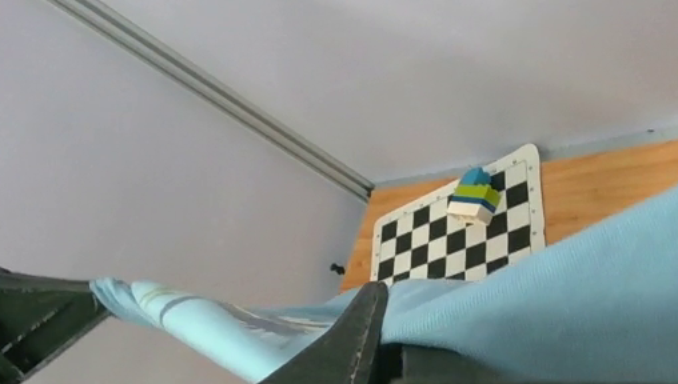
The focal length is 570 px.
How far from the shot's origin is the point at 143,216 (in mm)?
898

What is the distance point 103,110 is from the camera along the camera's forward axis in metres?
0.89

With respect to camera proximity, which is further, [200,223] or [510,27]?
[200,223]

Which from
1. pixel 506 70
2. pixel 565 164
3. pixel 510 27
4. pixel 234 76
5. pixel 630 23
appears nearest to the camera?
pixel 630 23

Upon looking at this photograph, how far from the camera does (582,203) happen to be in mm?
701

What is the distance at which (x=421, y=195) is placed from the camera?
97.4 centimetres

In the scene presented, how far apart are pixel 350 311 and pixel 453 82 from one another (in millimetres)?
665

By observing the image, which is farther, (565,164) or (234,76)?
(234,76)

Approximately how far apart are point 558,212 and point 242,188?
526 millimetres

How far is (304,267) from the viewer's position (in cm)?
104.7

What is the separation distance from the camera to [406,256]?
91.9 cm

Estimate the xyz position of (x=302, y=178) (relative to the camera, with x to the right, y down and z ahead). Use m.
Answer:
(-0.063, -0.024, 1.067)

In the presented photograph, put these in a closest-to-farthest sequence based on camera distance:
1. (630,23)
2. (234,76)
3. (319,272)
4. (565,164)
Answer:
(630,23)
(565,164)
(234,76)
(319,272)

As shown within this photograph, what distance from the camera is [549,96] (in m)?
0.70

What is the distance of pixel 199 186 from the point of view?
37.60 inches

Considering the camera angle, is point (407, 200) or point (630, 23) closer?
point (630, 23)

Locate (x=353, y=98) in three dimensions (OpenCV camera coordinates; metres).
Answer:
(0.024, -0.139, 0.865)

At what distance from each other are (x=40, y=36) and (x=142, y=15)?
5.32 inches

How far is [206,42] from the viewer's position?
0.88m

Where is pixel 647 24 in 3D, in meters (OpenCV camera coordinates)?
(0.308, -0.168, 0.543)

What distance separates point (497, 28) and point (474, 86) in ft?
0.37

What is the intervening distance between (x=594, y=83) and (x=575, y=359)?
1.990 ft

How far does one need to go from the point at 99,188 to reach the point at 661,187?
75.3 cm
